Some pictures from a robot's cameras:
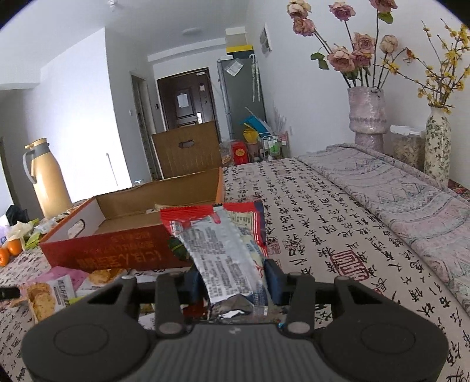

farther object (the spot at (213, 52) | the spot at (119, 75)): the spot at (213, 52)
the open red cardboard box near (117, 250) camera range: 0.9 ft
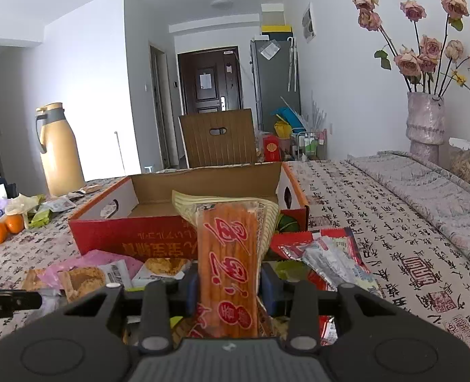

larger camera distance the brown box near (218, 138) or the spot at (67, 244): the brown box near (218, 138)
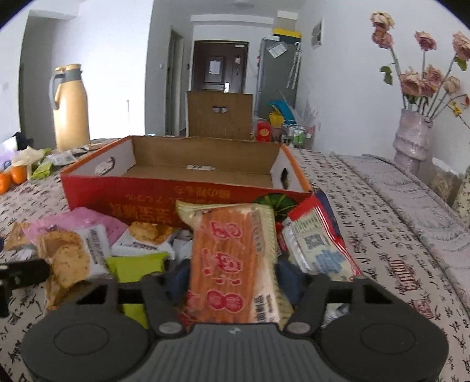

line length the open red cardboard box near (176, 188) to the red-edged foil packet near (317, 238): 0.5 ft
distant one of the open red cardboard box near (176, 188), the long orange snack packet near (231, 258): the open red cardboard box
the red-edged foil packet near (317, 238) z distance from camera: 0.5 ft
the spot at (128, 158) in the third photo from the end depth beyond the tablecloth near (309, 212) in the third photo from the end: 7.7 ft
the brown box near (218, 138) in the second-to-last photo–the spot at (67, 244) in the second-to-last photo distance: 3.4 ft
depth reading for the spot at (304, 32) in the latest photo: 6.9 ft
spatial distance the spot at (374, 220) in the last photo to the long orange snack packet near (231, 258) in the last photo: 1.0 ft
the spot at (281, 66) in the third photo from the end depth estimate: 5.3 ft
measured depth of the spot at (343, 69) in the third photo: 4.0 ft
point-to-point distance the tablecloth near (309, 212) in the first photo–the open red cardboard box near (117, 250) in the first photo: 1.0 ft
